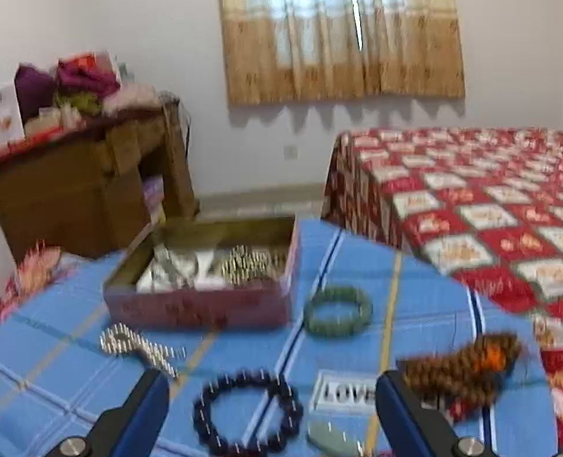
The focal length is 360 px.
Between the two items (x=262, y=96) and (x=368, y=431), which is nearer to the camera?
(x=368, y=431)

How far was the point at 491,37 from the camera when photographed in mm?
1850

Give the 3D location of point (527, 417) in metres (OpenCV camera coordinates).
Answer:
(0.166, 0.116, 0.170)

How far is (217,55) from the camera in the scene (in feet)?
6.589

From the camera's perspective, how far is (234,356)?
0.288 metres

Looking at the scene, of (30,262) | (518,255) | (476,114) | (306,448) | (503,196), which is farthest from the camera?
(476,114)

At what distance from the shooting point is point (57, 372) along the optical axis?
277 millimetres

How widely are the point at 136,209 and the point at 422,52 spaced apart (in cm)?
187.0

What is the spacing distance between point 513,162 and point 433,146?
9.97 inches

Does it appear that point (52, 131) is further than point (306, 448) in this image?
Yes

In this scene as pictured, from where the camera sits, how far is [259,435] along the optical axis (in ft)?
0.696

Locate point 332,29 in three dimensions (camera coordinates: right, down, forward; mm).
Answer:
(310, -1209, 1898)

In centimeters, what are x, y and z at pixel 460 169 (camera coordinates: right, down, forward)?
(41.8, -15.2, 76.2)

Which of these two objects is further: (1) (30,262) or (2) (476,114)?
(2) (476,114)

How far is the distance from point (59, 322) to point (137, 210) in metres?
1.112

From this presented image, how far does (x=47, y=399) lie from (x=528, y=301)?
18.94 inches

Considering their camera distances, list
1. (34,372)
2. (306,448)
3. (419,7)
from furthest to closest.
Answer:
(419,7), (34,372), (306,448)

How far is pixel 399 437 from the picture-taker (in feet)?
0.245

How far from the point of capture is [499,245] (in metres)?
0.416

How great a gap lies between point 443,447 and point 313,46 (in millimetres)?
2208

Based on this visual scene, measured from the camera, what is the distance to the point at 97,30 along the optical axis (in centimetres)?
187.3

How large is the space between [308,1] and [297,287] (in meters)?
2.052

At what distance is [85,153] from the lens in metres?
1.089
